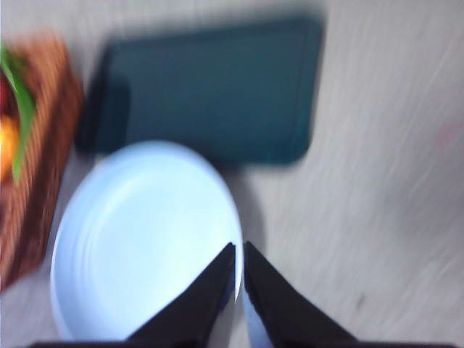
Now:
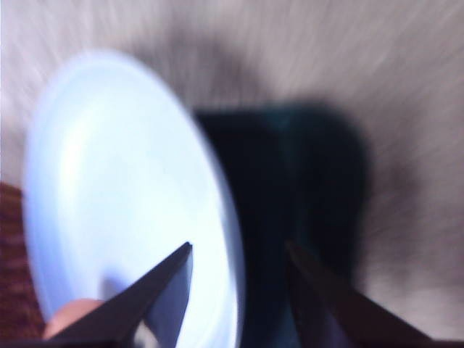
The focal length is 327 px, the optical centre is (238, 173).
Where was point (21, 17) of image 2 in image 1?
out of view
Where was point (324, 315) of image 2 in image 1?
on the gripper
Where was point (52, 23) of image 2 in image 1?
out of view
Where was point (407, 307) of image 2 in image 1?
[346, 60]
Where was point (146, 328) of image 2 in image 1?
on the gripper
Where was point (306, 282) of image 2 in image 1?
on the gripper
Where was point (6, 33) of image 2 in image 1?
out of view
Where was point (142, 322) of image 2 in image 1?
on the gripper
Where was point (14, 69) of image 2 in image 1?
out of view
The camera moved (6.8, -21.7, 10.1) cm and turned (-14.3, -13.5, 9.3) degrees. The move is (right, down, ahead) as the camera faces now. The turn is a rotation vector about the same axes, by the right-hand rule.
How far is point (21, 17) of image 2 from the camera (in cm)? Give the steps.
Same point in image 1: out of view, so can't triangulate
Depth ≈ 28.9 cm
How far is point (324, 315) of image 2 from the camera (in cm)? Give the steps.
Same point in image 1: it moves with the camera, so can't triangulate
Depth ≈ 8.2 cm
